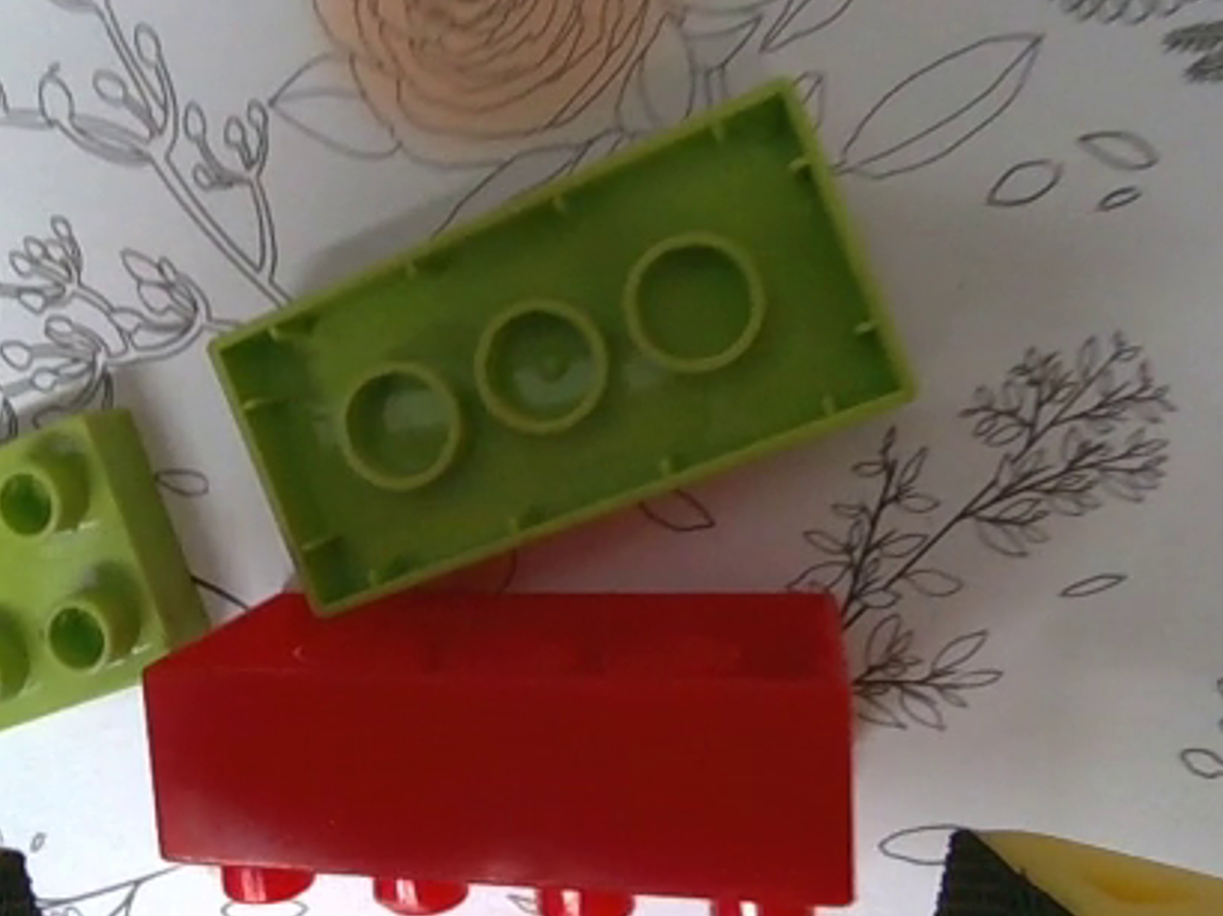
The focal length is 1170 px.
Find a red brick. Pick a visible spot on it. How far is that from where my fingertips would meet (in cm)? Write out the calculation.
Where the fingertips would meet: at (489, 893), depth ≈ 9.3 cm
Red brick: at (514, 750), depth ≈ 10.0 cm
Forward = object depth − fingertip depth = 10.0 − 9.3 = 0.7 cm
Right of the fingertips ≈ 0.2 cm
Down from the fingertips ≈ -1.0 cm
Total distance = √(forward² + right² + down²) = √(0.7² + 0.2² + (-1.0)²) = 1.2 cm
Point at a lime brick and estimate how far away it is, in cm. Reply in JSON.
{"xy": [556, 344], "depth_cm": 11.7}
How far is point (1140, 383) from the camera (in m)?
0.112
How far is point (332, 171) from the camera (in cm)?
13.1
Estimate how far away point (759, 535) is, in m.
0.123
